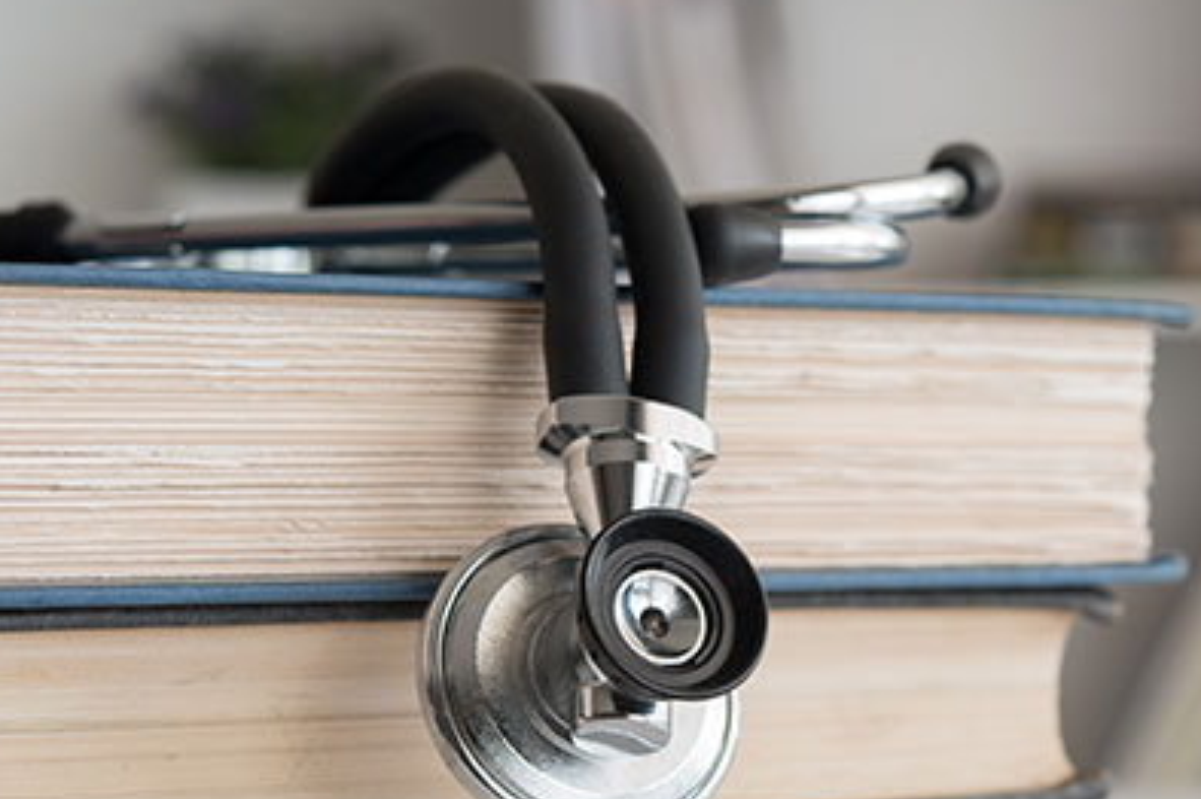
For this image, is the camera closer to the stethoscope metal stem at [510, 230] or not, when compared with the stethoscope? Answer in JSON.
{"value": false}

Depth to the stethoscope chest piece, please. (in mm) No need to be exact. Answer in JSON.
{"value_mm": 490}

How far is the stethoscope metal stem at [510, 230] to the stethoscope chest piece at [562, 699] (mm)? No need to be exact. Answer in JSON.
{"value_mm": 93}

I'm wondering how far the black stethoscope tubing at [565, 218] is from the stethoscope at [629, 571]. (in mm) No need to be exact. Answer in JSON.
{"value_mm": 59}

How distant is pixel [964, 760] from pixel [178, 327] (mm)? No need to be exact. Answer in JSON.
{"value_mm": 145}

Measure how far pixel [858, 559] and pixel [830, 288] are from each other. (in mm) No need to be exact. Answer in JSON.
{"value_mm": 42}

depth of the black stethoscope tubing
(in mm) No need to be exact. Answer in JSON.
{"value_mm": 505}

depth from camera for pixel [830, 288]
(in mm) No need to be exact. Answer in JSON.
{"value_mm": 535}

